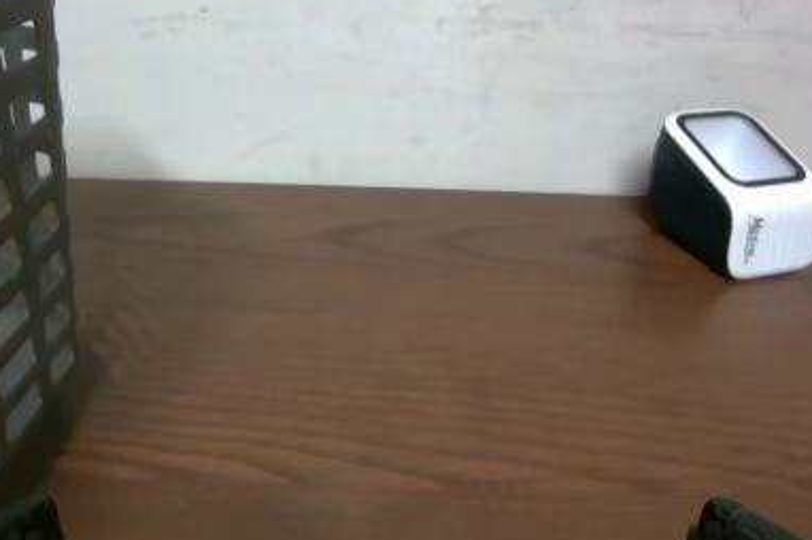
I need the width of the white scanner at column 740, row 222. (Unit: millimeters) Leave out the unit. 99
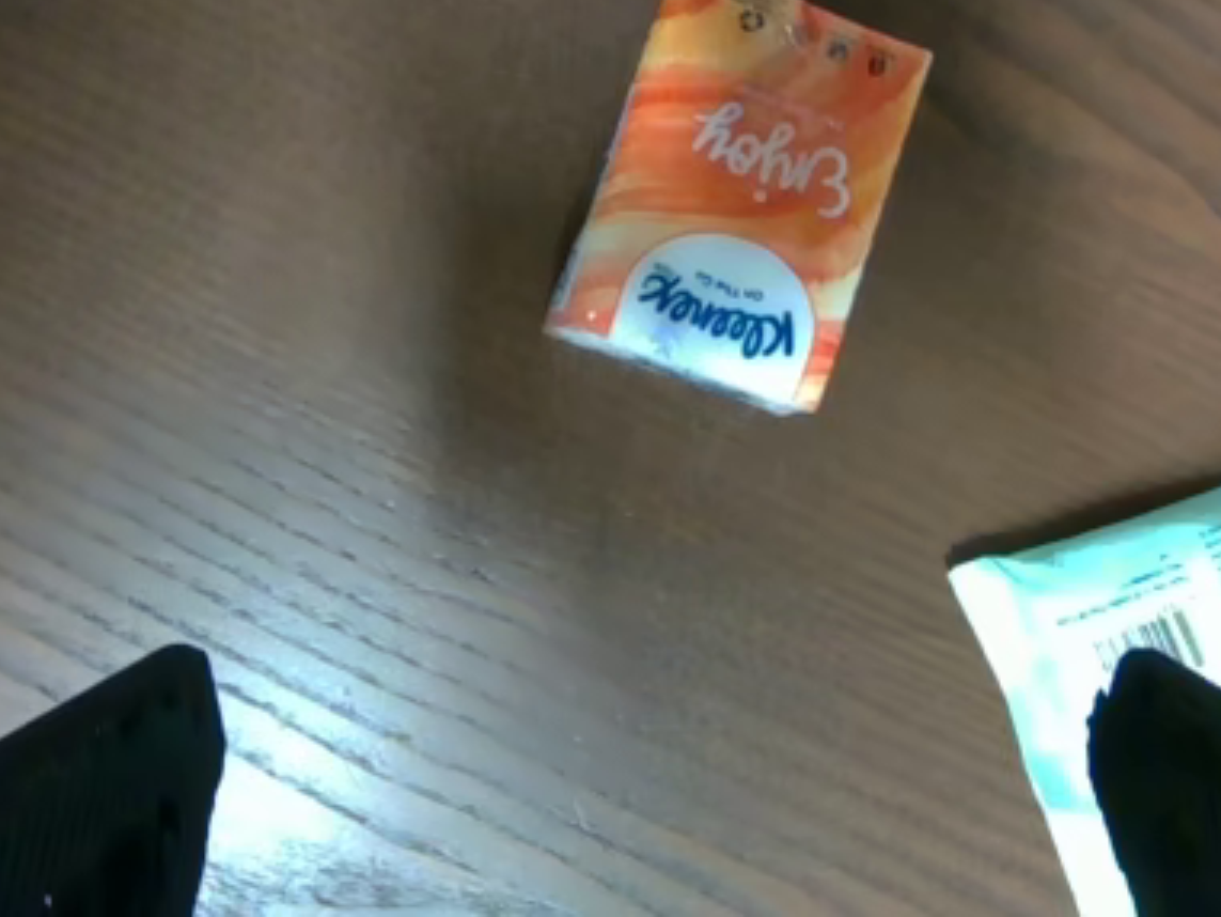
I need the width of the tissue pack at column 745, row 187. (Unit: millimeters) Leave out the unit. 52
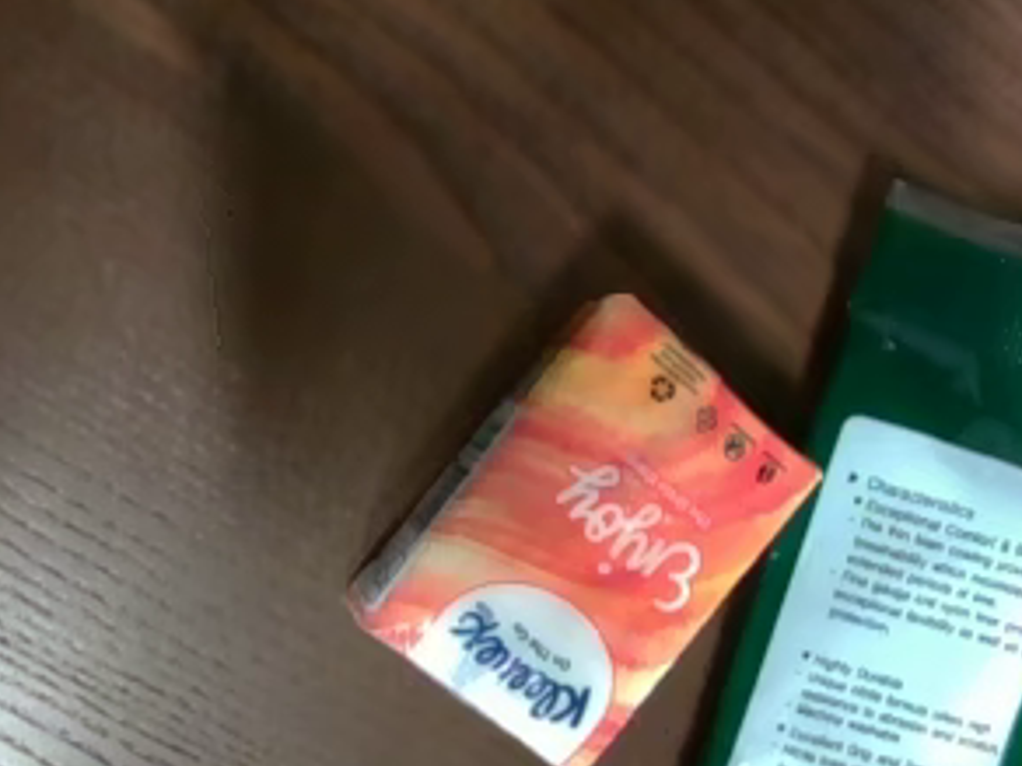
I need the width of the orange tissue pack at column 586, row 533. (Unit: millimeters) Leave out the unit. 74
